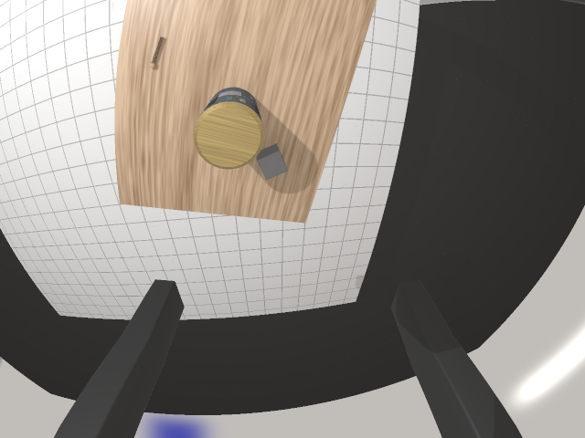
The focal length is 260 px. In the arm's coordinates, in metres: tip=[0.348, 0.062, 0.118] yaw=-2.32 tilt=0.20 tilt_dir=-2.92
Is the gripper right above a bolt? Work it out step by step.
Bolt: pixel (156, 52)
Where the gripper would land: (258, 150)
Error right in the picture ~ -0.119 m
Error up in the picture ~ 0.108 m
Picture right, in the arm's axes = (cos(yaw), sin(yaw)) = (cos(-2.32), sin(-2.32)) = (-0.681, -0.732)
Picture up, in the arm's axes = (-sin(yaw), cos(yaw)) = (0.732, -0.681)
Move = error right * picture right + error up * picture up = -0.119 * (-0.681, -0.732) + 0.108 * (0.732, -0.681) = (0.160, 0.014) m
Target = tip + move = (0.348, 0.062) + (0.160, 0.014) = (0.508, 0.076) m
Length of the move = sqrt(0.160**2 + 0.014**2) = 0.161 m
Lined up (within 0.02 m)? 0.161 >= 0.02, so no
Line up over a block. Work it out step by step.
Block: pixel (271, 161)
Where the gripper would land: (258, 150)
Error right in the picture ~ 0.020 m
Error up in the picture ~ -0.051 m
Picture right, in the arm's axes = (cos(yaw), sin(yaw)) = (cos(-2.32), sin(-2.32)) = (-0.681, -0.732)
Picture up, in the arm's axes = (-sin(yaw), cos(yaw)) = (0.732, -0.681)
Move = error right * picture right + error up * picture up = 0.020 * (-0.681, -0.732) + (-0.051) * (0.732, -0.681) = (-0.051, 0.020) m
Target = tip + move = (0.348, 0.062) + (-0.051, 0.020) = (0.297, 0.082) m
Length of the move = sqrt((-0.051)**2 + 0.020**2) = 0.055 m
Lined up before moving (within 0.02 m)? 0.055 >= 0.02, so no
